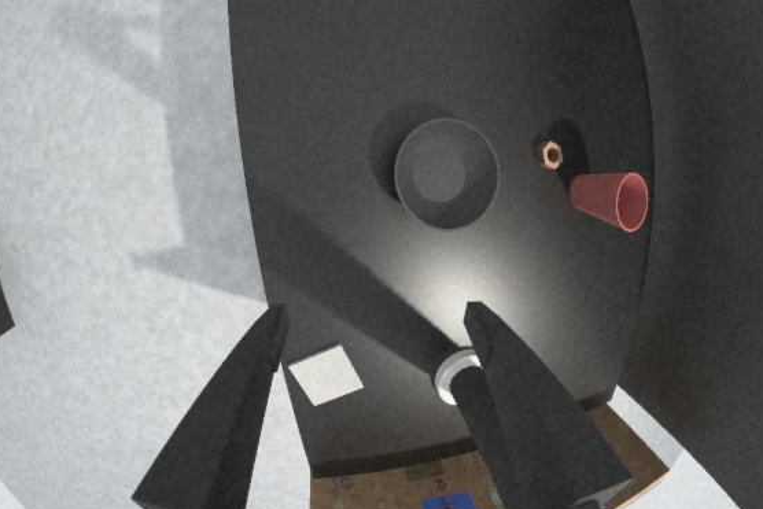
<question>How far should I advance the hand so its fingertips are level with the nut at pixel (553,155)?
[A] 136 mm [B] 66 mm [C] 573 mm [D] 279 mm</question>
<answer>[D] 279 mm</answer>
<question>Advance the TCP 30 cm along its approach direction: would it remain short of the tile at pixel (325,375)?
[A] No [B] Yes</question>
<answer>[A] No</answer>
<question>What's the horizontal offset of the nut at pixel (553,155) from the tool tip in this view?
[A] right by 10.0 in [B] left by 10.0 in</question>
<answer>[A] right by 10.0 in</answer>
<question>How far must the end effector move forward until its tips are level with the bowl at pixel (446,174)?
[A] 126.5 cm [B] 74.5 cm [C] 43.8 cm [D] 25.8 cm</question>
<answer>[D] 25.8 cm</answer>
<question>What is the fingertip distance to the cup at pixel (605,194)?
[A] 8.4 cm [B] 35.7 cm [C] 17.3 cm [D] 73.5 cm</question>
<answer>[B] 35.7 cm</answer>
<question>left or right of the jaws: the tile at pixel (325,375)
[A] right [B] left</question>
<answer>[B] left</answer>
